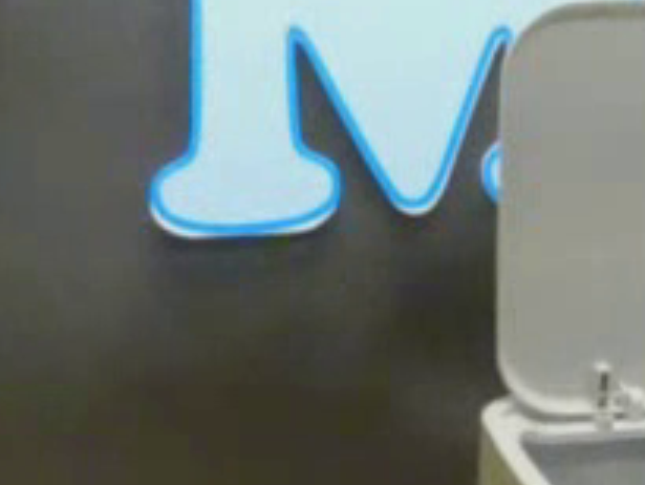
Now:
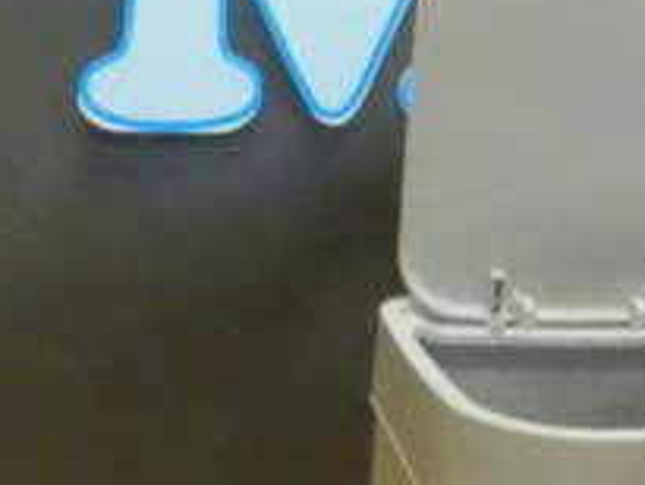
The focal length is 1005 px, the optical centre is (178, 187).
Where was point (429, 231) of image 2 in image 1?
[527, 328]
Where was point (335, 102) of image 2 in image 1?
[415, 190]
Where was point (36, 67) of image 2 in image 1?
[105, 175]
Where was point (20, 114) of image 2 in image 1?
[93, 224]
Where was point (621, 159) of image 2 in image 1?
out of view
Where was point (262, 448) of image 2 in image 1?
out of view
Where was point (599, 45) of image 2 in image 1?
out of view
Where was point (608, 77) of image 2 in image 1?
out of view
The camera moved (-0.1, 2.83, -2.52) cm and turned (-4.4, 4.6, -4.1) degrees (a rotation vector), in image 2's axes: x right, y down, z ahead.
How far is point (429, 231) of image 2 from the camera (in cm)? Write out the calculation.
In image 1: (527, 328)
Lens distortion: too large to triangulate
Estimated depth ≈ 53.1 cm
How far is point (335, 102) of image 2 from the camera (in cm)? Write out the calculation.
In image 1: (415, 190)
Lens distortion: too large to triangulate
Estimated depth ≈ 78.4 cm
